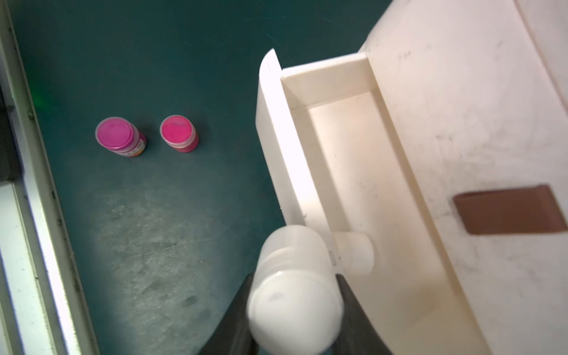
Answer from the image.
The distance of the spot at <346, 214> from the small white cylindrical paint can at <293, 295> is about 0.14m.
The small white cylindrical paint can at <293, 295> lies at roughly 0.07m from the camera.
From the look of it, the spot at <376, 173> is 0.21m from the camera.
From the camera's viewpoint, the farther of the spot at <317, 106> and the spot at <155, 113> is the spot at <155, 113>.
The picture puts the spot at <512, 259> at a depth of 0.11m.
